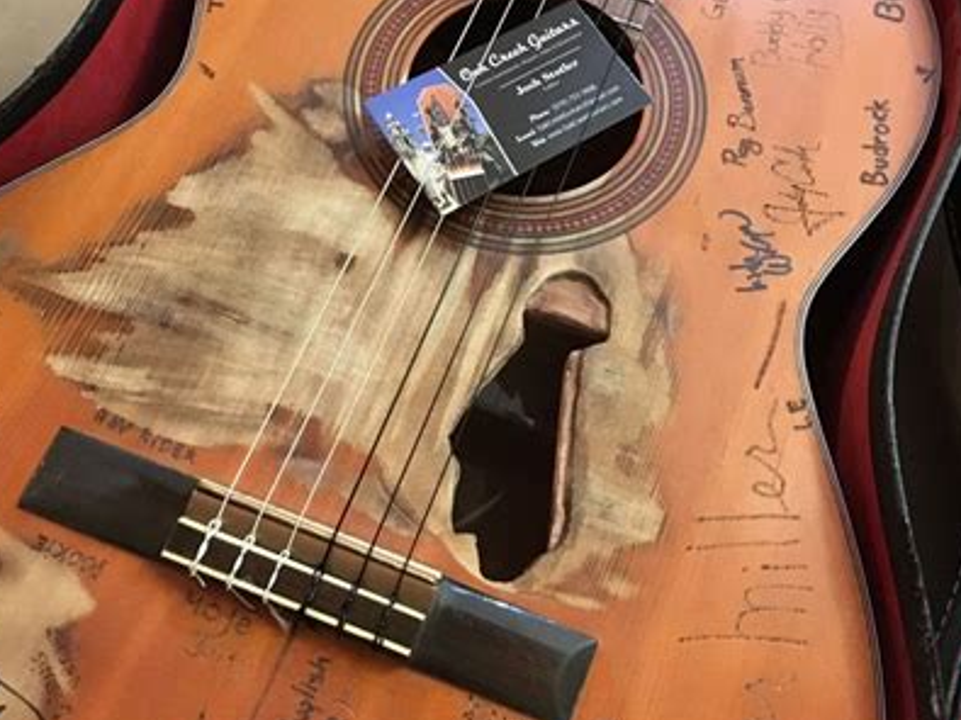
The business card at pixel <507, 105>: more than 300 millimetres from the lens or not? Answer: yes
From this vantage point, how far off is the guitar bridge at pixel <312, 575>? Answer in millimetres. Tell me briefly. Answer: It's 557 millimetres away.
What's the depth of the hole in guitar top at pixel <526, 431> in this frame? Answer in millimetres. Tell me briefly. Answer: It's roughly 627 millimetres from the lens.
